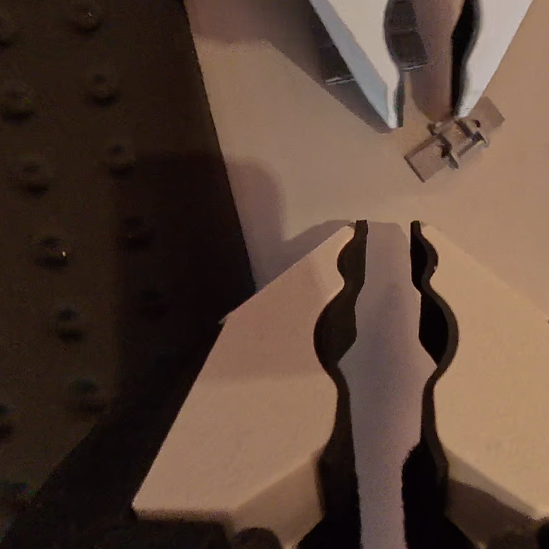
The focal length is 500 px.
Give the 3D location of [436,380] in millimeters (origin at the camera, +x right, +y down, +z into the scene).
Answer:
(27, 18, 78)

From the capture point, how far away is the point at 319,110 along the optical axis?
176 mm

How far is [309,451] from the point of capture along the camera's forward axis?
0.071 metres

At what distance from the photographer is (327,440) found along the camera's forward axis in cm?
7.1

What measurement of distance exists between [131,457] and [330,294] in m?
0.046

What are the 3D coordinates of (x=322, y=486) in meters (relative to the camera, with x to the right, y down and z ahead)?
(0.008, 0.030, 0.071)

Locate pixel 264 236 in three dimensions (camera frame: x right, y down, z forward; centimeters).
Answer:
(-0.1, -1.3, 17.5)

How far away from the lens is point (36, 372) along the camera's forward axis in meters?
0.159

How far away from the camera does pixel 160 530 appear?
0.066 metres

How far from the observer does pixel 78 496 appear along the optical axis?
0.235ft

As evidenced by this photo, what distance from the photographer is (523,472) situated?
0.201ft

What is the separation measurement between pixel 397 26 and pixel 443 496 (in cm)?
16.1

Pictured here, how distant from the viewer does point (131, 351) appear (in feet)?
0.513

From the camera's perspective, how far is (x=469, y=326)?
87mm
